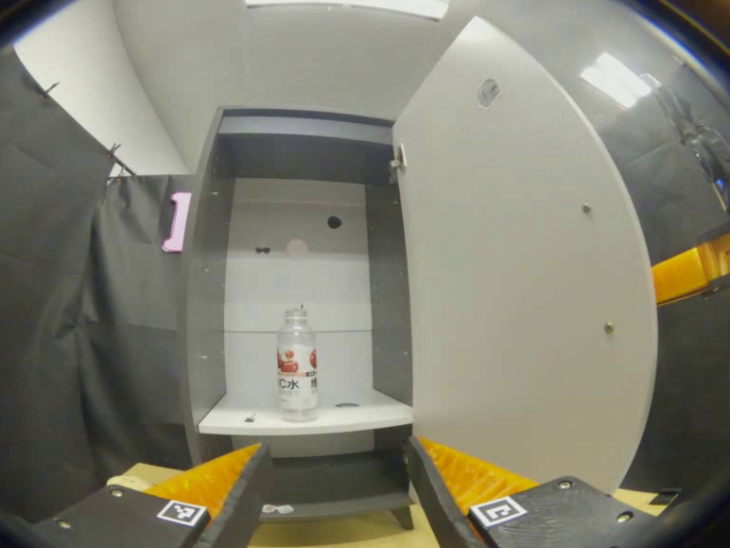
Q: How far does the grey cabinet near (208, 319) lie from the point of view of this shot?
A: 19.7 inches.
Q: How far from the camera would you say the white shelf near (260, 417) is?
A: 17.4 inches.
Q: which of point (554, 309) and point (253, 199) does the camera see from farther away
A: Point (253, 199).
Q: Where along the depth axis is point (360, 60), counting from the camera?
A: 74.6 inches.
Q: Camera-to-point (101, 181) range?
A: 39.0 inches.
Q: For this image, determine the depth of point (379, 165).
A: 27.8 inches.
